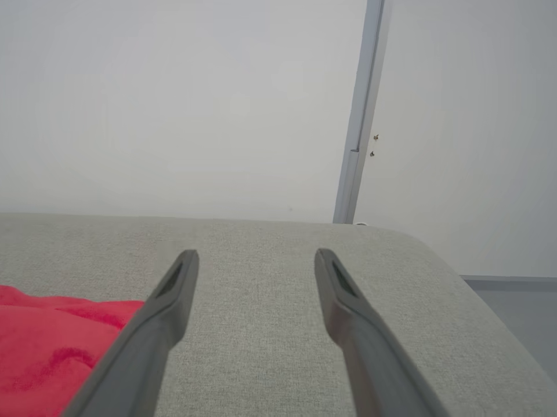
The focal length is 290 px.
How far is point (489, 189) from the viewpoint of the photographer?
2.550 feet

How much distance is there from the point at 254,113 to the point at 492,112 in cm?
54.8

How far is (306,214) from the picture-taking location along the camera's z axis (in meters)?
0.70

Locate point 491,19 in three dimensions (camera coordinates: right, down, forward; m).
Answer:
(0.437, -0.389, 0.642)

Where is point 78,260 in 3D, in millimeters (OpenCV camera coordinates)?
(-253, 65, 335)

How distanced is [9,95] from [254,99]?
1.652ft

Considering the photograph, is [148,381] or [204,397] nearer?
[148,381]

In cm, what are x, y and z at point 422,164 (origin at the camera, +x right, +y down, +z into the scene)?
(34.6, -10.6, 73.9)

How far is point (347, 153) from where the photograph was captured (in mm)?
665

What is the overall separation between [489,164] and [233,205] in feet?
2.08

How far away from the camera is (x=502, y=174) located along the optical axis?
0.77 meters

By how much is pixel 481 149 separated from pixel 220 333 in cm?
76.8

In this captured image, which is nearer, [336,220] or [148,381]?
[148,381]

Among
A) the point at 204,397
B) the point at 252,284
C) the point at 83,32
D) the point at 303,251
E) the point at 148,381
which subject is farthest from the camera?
the point at 83,32

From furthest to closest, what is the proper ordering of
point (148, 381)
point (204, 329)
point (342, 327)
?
point (204, 329)
point (342, 327)
point (148, 381)

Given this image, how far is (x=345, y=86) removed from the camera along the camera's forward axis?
1.993ft

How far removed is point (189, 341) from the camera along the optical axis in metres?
0.24

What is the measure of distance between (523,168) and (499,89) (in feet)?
0.70

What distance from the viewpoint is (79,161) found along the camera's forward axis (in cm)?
60.5

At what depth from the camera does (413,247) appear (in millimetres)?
474

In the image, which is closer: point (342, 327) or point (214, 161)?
point (342, 327)

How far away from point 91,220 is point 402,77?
68.9 centimetres

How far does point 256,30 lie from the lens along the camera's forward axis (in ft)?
1.83
